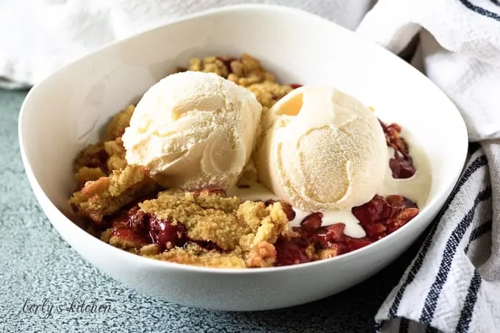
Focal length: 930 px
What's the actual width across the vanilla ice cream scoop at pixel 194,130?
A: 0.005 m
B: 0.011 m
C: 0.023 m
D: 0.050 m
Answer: D
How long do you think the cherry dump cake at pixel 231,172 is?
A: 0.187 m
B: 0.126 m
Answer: B
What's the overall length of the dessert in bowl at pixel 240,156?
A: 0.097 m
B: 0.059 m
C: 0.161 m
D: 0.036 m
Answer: C
